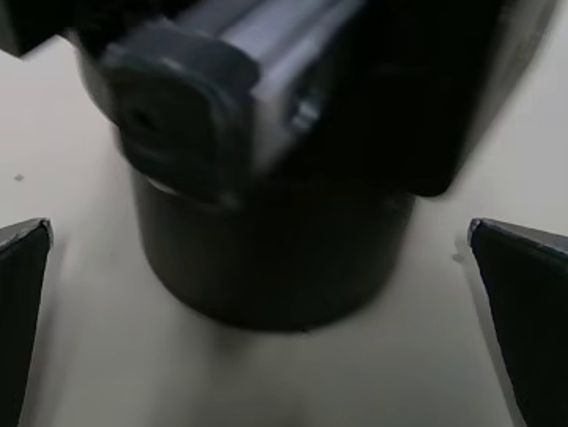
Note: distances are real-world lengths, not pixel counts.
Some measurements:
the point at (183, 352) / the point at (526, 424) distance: 5 centimetres
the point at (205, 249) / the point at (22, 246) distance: 3 centimetres
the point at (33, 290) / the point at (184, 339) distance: 3 centimetres
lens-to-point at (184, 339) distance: 10 centimetres
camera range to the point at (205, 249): 10 centimetres
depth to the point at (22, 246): 8 centimetres
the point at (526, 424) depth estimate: 9 centimetres
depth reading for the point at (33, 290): 9 centimetres
